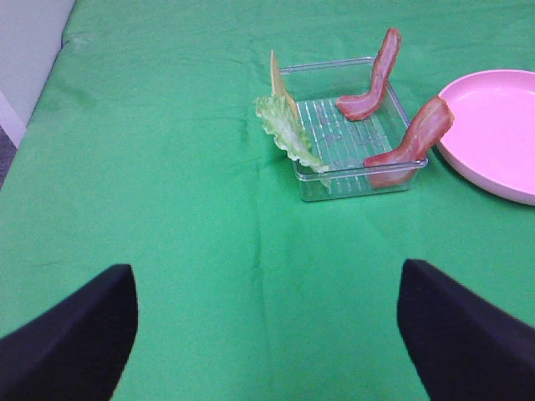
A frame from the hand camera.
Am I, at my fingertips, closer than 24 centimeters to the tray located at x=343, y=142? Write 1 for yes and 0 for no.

0

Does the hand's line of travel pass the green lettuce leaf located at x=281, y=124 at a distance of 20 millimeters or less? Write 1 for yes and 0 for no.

0

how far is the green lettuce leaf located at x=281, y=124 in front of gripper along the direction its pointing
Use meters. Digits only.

0.318

